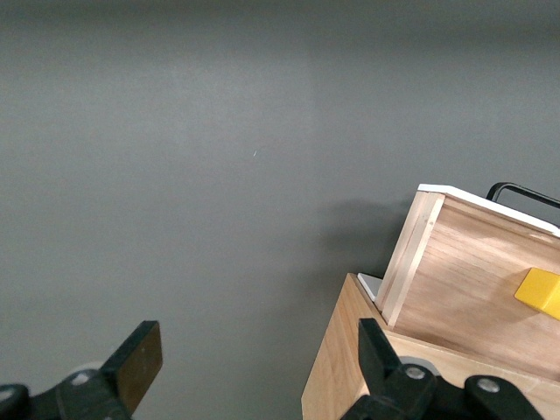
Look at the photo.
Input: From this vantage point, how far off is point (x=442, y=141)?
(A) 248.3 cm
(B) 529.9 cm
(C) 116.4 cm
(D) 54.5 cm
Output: (D) 54.5 cm
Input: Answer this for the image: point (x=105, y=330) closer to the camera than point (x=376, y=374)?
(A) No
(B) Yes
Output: (A) No
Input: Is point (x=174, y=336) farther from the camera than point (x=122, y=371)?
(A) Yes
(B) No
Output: (A) Yes
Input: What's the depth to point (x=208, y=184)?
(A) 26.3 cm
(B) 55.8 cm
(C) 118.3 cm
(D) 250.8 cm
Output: (B) 55.8 cm
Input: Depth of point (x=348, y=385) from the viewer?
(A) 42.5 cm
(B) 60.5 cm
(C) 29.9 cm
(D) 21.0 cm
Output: (A) 42.5 cm
